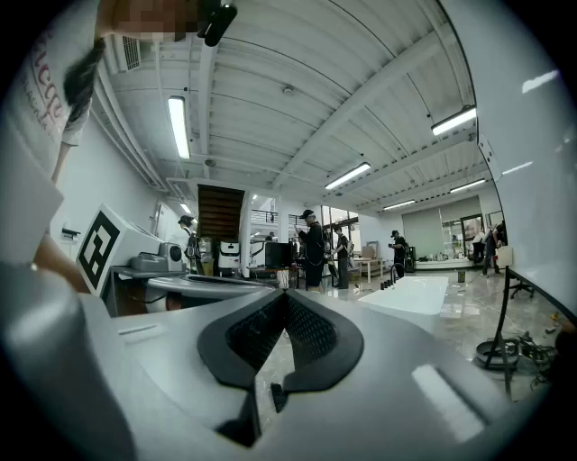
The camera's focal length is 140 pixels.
camera proximity the spot at pixel [352, 290] vs the spot at pixel [284, 347] - The spot at pixel [284, 347].
closest to lens, the spot at pixel [163, 212] or the spot at pixel [258, 171] - The spot at pixel [258, 171].
the spot at pixel [259, 223] to the spot at pixel [163, 212] straight line - 10.6 feet.
the spot at pixel [259, 223] distance from viewpoint - 14.0 feet.
the spot at pixel [320, 153] camera distance - 7.5 feet.
the spot at pixel [252, 178] z-depth - 10.4 feet.
